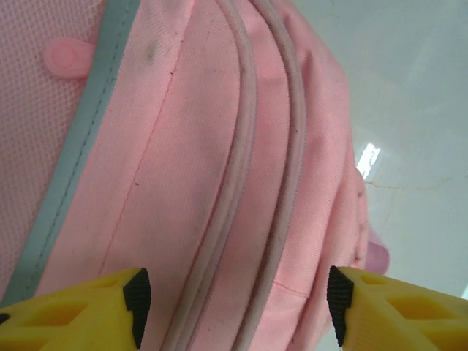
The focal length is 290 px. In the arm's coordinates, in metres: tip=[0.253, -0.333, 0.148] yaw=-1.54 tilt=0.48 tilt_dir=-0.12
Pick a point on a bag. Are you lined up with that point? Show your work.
Bag: at (176, 144)
Spot straight below the gripper: (233, 259)
Error right in the image ≈ -0.023 m
Error up in the image ≈ 0.048 m
Image right, in the arm's axes = (cos(yaw), sin(yaw)) = (cos(-1.54), sin(-1.54)) = (0.031, -1.000)
Image up, in the arm's axes = (-sin(yaw), cos(yaw)) = (1.000, 0.031)
Move = error right * image right + error up * image up = -0.023 * (0.031, -1.000) + 0.048 * (1.000, 0.031) = (0.047, 0.024) m
New position = tip + move = (0.253, -0.333) + (0.047, 0.024) = (0.300, -0.309) m
Distance to move = sqrt(0.047^2 + 0.024^2) = 0.053 m
Lined up (within 0.02 m)? 0.053 >= 0.02, so no
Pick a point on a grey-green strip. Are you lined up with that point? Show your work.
Grey-green strip: at (121, 11)
Spot straight below the gripper: (233, 259)
Error right in the image ≈ -0.039 m
Error up in the image ≈ 0.092 m
Image right, in the arm's axes = (cos(yaw), sin(yaw)) = (cos(-1.54), sin(-1.54)) = (0.031, -1.000)
Image up, in the arm's axes = (-sin(yaw), cos(yaw)) = (1.000, 0.031)
Move = error right * image right + error up * image up = -0.039 * (0.031, -1.000) + 0.092 * (1.000, 0.031) = (0.091, 0.042) m
New position = tip + move = (0.253, -0.333) + (0.091, 0.042) = (0.344, -0.291) m
Distance to move = sqrt(0.091^2 + 0.042^2) = 0.100 m
Lined up (within 0.02 m)? 0.100 >= 0.02, so no
